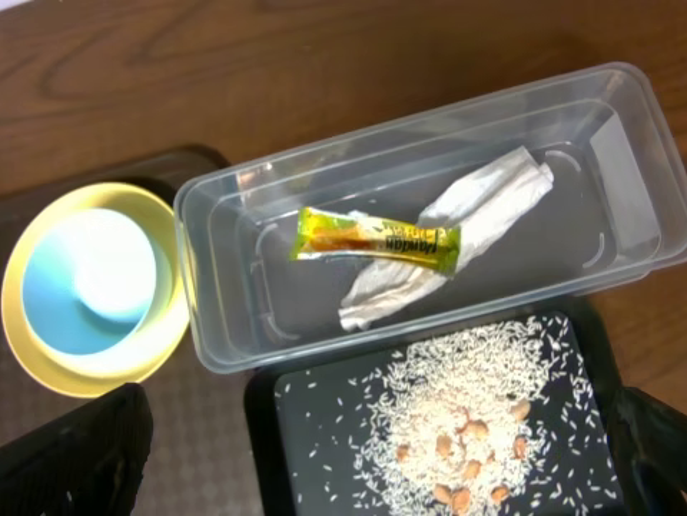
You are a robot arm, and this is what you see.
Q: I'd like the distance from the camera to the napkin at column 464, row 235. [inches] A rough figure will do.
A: The camera is 14 in from the napkin at column 464, row 235.
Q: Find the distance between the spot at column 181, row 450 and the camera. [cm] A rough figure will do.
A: The camera is 40 cm from the spot at column 181, row 450.
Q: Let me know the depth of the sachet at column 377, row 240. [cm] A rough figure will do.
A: The sachet at column 377, row 240 sits about 36 cm away.
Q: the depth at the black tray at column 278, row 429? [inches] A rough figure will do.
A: 15 in or so.
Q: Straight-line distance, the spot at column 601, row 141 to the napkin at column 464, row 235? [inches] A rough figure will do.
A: About 5 in apart.
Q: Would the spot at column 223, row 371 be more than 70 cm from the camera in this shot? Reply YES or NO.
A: NO
